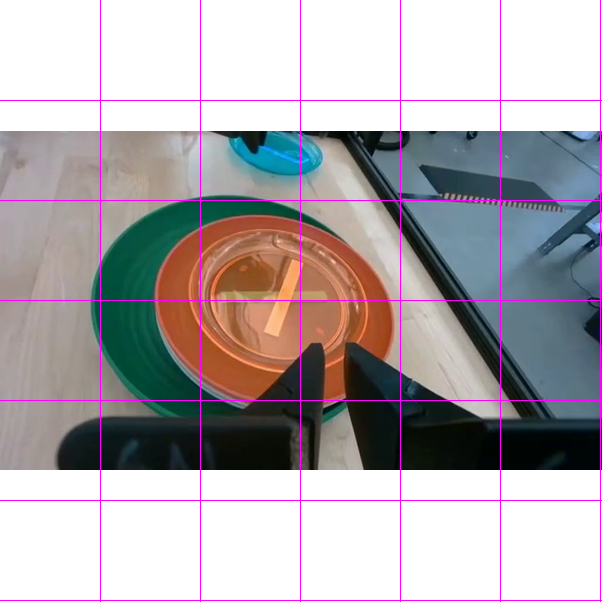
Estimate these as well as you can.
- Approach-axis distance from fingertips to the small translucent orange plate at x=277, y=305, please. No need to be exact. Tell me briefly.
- 165 mm along the approach axis.
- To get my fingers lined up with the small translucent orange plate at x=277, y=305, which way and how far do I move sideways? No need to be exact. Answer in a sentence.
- I'd say 33 mm left.
